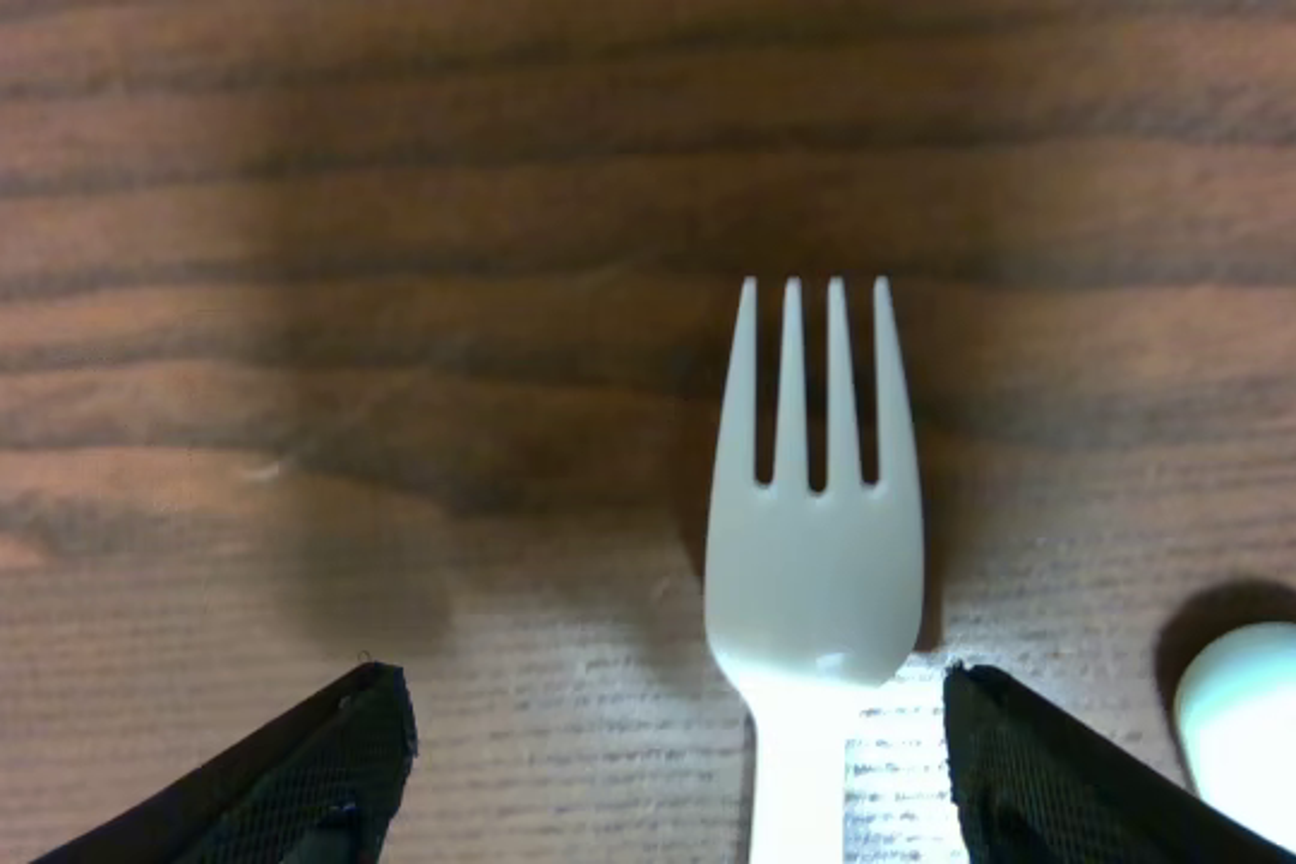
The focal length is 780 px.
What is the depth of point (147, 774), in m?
0.119
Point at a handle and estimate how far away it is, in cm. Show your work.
Location: (798, 771)
Edge pixels: (755, 787), (844, 788)
Apparent span = √((844 - 755)² + (788 - 787)²) = 89 px
Physical span ≈ 1.3 cm
Depth = focal length × physical span / apparent span = 780 × 1.3 / 89 = 11.4 cm
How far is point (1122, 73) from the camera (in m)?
0.087
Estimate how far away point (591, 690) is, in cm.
11.0
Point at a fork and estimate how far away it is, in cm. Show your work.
Location: (814, 553)
Edge pixels: (706, 571), (922, 571)
Apparent span = 922 - 706 = 216 px
Physical span ≈ 2.6 cm
Depth = focal length × physical span / apparent span = 780 × 2.6 / 216 = 9.4 cm
